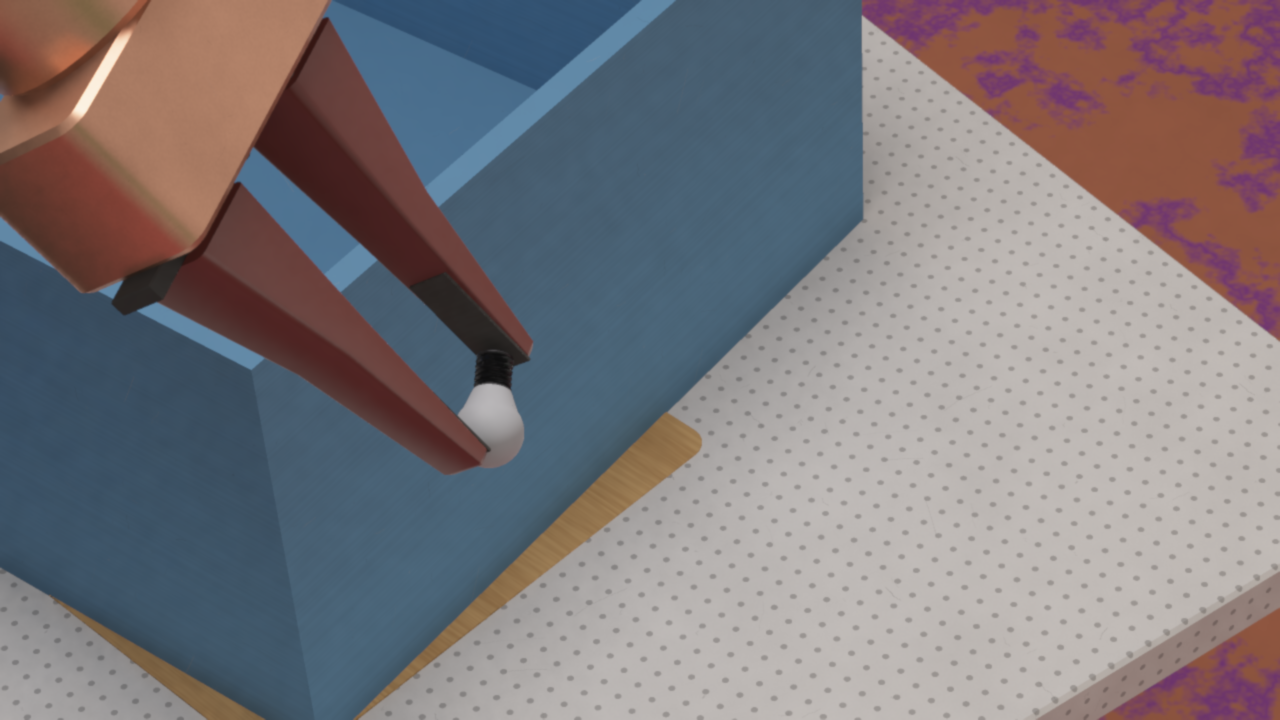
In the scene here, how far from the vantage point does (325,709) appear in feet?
4.517

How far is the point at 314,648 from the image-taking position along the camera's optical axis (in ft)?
4.431

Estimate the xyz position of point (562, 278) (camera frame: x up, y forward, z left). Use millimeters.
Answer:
(34, 1397, 32)

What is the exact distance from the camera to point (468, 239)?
1324 millimetres

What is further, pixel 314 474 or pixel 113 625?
pixel 113 625

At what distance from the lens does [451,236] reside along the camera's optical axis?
3.338 ft

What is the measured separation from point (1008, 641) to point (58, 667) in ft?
1.323

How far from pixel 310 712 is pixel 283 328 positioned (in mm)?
440

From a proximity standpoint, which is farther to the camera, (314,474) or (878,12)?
(878,12)

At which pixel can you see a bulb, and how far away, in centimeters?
(494, 408), 101.5 centimeters

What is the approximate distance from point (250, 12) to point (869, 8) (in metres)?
2.202

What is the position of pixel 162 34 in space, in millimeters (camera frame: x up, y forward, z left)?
(90, 927, 132)

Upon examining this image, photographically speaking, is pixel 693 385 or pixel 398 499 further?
pixel 693 385

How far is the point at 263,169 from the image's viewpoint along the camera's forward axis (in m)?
1.656

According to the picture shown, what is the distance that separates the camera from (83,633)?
1.443 m

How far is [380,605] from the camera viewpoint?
4.528 ft

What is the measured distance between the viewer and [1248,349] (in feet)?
5.029

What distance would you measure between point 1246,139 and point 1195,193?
8.7 cm
